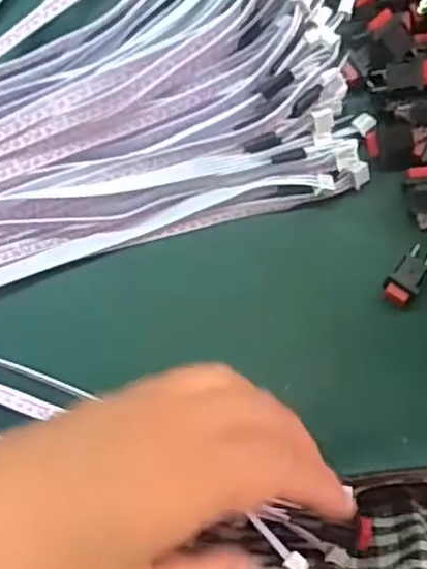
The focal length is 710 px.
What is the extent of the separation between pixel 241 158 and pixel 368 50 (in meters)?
0.073

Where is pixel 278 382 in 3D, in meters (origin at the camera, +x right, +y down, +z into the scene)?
(0.028, 0.041, 0.300)

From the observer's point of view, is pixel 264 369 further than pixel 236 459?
Yes

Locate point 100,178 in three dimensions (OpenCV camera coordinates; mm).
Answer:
(-47, -45, 301)

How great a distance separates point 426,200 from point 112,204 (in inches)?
5.24

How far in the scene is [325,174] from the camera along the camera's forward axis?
11.61 inches

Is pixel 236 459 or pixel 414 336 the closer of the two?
pixel 236 459

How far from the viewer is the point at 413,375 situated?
0.962 feet

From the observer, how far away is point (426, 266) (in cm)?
28.8

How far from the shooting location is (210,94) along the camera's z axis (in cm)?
29.4

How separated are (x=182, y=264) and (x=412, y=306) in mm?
100

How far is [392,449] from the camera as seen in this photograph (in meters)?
0.290

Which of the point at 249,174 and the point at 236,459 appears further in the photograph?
the point at 249,174

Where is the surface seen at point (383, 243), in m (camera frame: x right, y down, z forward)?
(0.072, -0.017, 0.300)

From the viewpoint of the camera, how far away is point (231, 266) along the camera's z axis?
0.307m

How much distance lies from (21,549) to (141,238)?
0.148 meters

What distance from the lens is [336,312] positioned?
0.979 feet

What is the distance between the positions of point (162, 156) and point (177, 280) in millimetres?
55

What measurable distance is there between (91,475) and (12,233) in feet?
0.448

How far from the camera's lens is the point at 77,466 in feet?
0.712

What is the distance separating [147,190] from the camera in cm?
30.3
